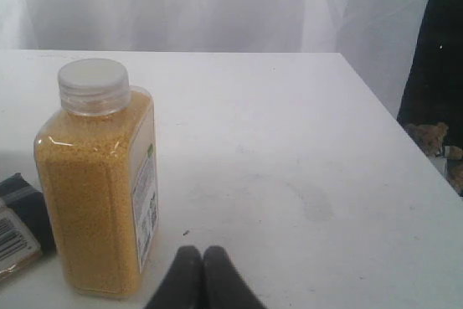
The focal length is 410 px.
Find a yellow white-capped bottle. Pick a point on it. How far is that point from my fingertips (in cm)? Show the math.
Where the fingertips would meet: at (200, 284), depth ≈ 12.0 cm
Yellow white-capped bottle: at (100, 187), depth ≈ 24.1 cm
Forward = object depth - fingertip depth = 24.1 - 12.0 = 12.1 cm
Right of the fingertips ≈ -5.7 cm
Down from the fingertips ≈ -2.3 cm
Total distance = sqrt(forward^2 + right^2 + down^2) = sqrt(12.1^2 + (-5.7)^2 + (-2.3)^2) = 13.6 cm
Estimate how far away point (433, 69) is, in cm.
133.2
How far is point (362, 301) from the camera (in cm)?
30.8
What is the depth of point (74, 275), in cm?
29.1
